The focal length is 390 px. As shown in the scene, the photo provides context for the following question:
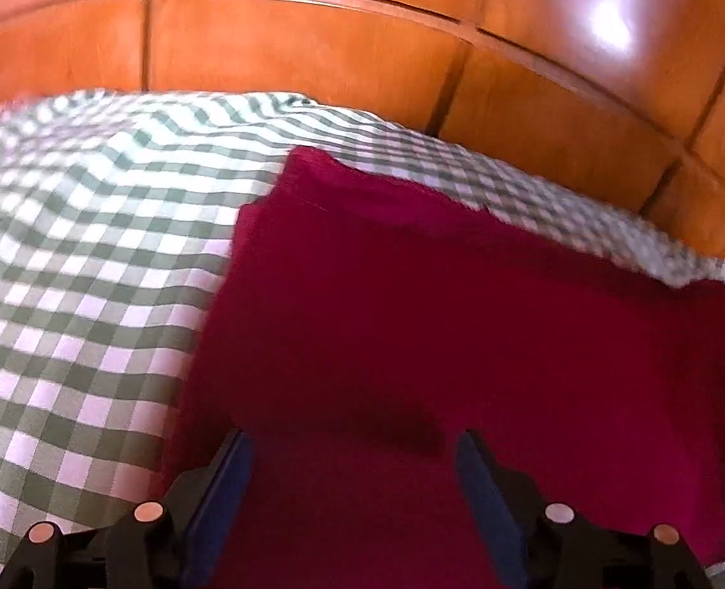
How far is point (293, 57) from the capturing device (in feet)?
1.322

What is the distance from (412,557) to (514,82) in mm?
498

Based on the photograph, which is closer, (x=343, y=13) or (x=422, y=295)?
(x=422, y=295)

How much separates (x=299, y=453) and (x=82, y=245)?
0.179 meters

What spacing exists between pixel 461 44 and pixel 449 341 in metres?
0.390

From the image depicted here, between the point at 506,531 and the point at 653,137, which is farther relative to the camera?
the point at 653,137

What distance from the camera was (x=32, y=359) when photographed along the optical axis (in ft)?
0.434

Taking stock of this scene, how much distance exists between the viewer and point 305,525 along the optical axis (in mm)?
108

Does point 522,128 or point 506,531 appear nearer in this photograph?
point 506,531

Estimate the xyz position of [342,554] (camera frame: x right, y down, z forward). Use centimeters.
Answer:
(-0.6, 8.2, 10.5)

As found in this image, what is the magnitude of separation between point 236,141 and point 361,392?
0.236m

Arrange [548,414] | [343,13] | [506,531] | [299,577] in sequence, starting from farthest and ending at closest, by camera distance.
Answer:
[343,13], [548,414], [299,577], [506,531]

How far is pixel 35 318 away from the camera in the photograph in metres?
0.147

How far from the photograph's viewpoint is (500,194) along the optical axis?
34.4 cm

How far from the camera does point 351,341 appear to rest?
0.162m

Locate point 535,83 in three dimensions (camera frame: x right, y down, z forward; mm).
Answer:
(216, -271, 409)

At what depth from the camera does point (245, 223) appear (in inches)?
8.24

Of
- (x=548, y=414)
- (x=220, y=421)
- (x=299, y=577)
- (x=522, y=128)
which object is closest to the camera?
(x=299, y=577)

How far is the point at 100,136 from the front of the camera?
264 millimetres

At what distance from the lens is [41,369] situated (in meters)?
0.131

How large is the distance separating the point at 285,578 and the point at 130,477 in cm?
6.8

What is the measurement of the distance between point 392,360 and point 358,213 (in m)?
0.098

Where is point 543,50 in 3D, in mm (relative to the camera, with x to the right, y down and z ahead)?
(220, -306, 378)
